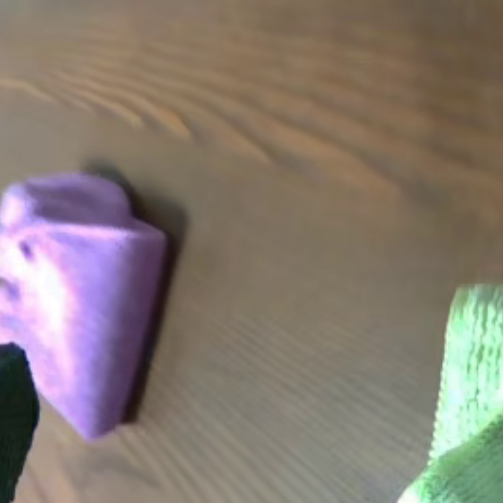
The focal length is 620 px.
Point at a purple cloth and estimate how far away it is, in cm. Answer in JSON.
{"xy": [72, 254], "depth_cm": 33.9}
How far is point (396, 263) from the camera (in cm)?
25.3
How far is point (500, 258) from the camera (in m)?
0.22
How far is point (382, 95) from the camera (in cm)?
27.7
